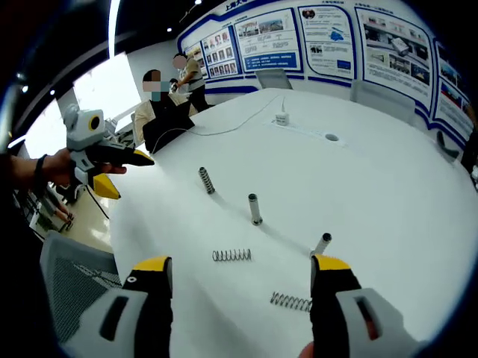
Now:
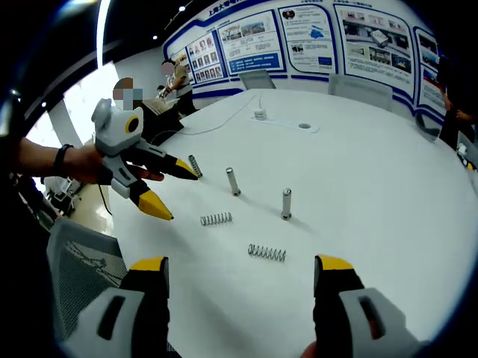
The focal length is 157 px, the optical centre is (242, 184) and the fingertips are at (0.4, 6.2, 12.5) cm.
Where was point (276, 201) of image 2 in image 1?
[304, 234]
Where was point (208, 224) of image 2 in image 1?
[221, 260]
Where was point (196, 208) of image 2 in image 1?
[206, 234]
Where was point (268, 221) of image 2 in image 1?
[293, 262]
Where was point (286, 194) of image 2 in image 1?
[325, 240]
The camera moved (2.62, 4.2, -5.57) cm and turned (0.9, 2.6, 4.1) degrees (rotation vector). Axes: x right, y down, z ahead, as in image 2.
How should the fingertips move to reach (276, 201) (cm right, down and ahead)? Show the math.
Same point in image 1: (304, 234)
Lens distortion: too large to triangulate
Depth by eye ~ 26.6 cm
Right of the camera ~ 6.0 cm
Down from the camera ~ 2.8 cm
From the fingertips = (right, down, depth) - fingertips = (6.0, 2.8, 26.6) - (0.4, 6.2, 12.5) = (5.6, -3.4, 14.1) cm
Is that point where the fingertips would close? no
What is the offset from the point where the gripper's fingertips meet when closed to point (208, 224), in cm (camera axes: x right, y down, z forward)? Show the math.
Same point in image 1: (221, 260)
Lens distortion: too large to triangulate
Depth by eye ~ 25.7 cm
Right of the camera ~ -5.7 cm
Down from the camera ~ 6.7 cm
From the fingertips = (right, down, depth) - fingertips = (-5.7, 6.7, 25.7) - (0.4, 6.2, 12.5) = (-6.1, 0.5, 13.2) cm
Is that point where the fingertips would close? no
